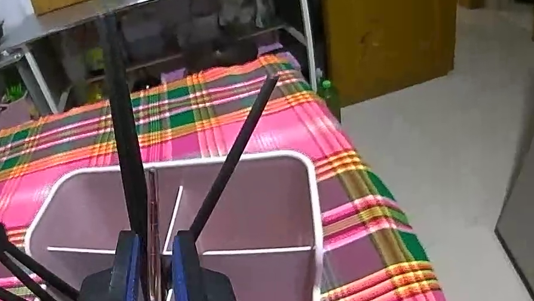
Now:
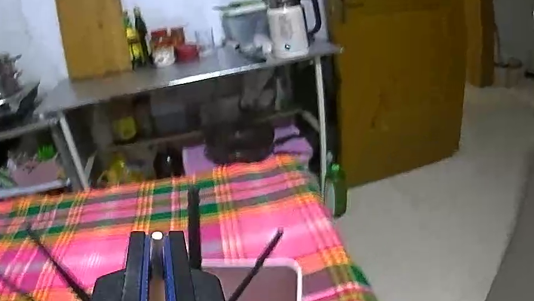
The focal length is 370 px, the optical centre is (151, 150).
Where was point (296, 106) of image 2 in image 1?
[279, 22]
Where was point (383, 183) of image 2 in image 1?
[378, 101]
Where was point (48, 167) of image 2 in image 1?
[18, 106]
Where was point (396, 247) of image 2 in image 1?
[397, 167]
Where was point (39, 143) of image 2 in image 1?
[7, 83]
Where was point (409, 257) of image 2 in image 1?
[412, 177]
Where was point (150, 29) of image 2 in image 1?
out of view
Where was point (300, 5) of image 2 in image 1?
out of view
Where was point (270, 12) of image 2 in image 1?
out of view
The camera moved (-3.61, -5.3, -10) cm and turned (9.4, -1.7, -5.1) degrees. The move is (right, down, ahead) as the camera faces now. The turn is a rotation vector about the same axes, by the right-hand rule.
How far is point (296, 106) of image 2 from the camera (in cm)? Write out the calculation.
Same point in image 1: (279, 22)
Lens distortion: too large to triangulate
Depth ≈ 161.1 cm
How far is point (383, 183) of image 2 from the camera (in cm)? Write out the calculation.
Same point in image 1: (378, 101)
Lens distortion: too large to triangulate
Depth ≈ 155.6 cm
